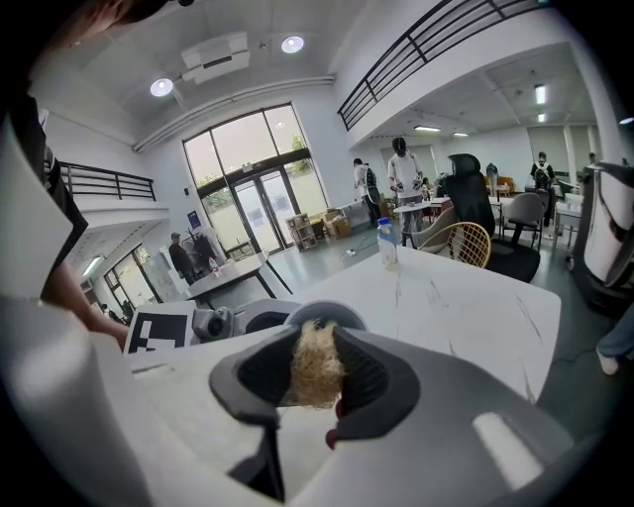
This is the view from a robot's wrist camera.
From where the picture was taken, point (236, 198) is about 12 ft away.
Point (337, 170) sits 13 ft from the camera.
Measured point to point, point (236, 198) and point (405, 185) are 13 ft apart.
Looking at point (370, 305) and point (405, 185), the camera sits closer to point (370, 305).
